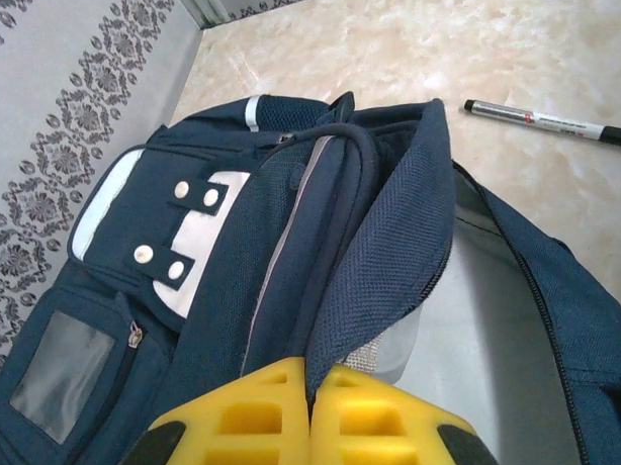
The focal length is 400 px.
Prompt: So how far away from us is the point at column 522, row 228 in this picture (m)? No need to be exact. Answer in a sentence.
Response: Seen from the camera, the point at column 522, row 228 lies at a depth of 0.22 meters.

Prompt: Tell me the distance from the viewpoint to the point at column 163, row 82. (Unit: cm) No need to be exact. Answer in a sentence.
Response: Along the camera's viewing axis, the point at column 163, row 82 is 56 centimeters out.

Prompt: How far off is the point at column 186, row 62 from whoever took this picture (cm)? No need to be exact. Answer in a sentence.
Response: The camera sees the point at column 186, row 62 at a depth of 60 centimeters.

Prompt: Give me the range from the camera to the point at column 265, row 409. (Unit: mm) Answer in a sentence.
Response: The z-distance from the camera to the point at column 265, row 409 is 71 millimeters.

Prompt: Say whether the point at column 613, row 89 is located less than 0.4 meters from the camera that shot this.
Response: Yes

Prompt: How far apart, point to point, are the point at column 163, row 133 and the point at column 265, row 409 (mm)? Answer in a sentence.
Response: distance from the point at column 163, row 133 to the point at column 265, row 409 is roughly 356 millimeters

